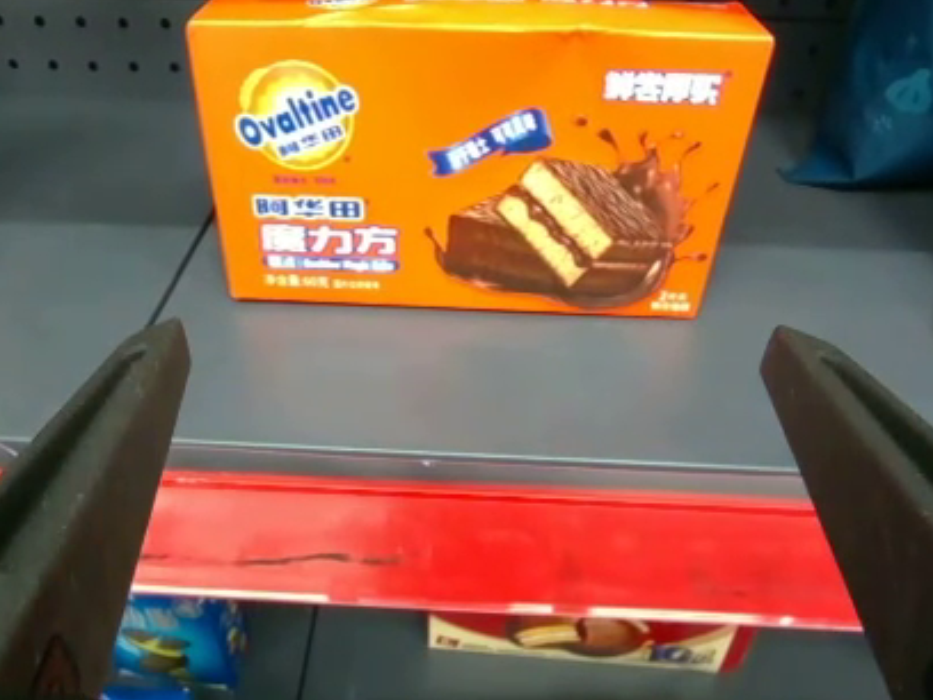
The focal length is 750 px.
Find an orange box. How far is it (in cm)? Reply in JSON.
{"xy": [474, 149], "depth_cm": 23.2}
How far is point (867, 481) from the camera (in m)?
0.094
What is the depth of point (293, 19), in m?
0.210
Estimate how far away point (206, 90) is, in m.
0.224
